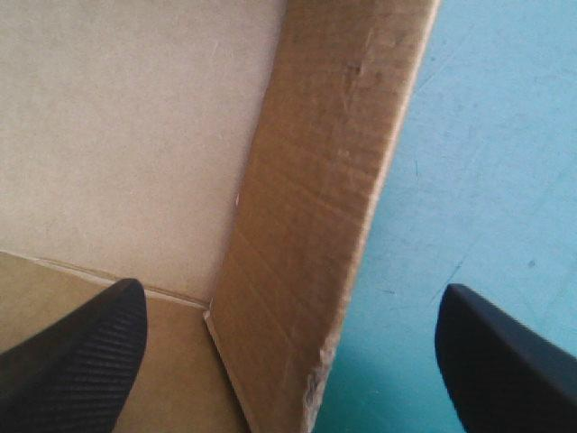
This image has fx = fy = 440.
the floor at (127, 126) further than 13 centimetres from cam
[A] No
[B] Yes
[B]
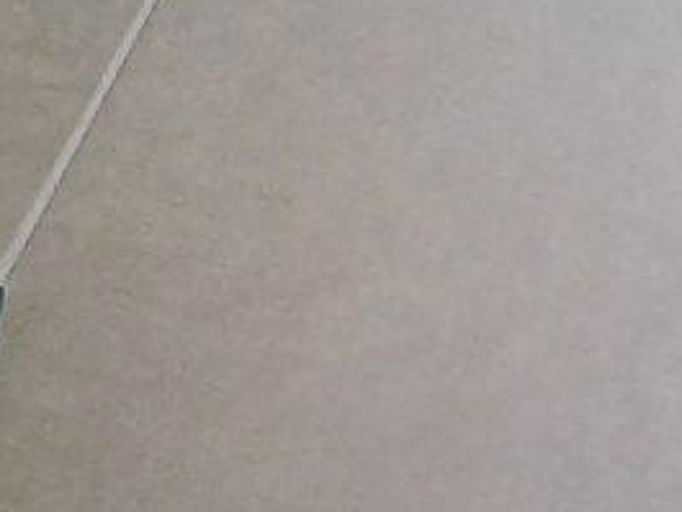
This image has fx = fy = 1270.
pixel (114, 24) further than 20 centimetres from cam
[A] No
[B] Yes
[B]
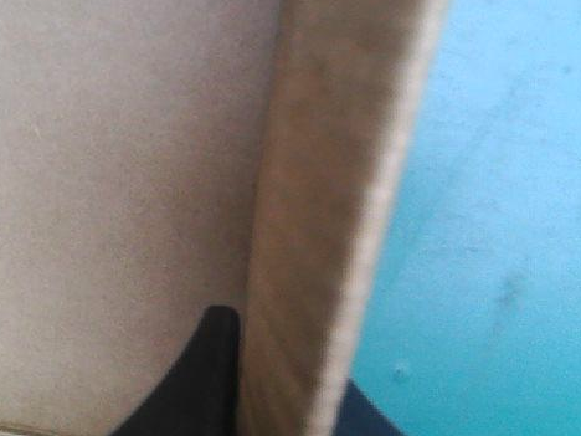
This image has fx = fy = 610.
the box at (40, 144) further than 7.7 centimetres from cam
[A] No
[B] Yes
[B]
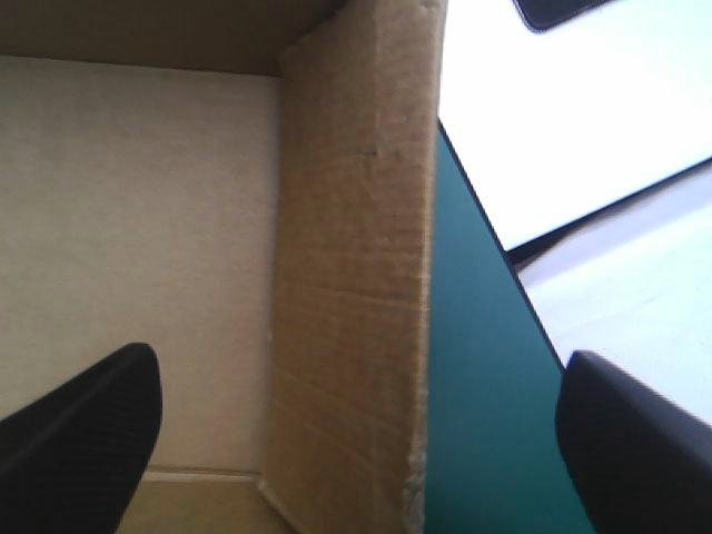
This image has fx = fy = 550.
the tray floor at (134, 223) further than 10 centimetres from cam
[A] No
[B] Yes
[B]
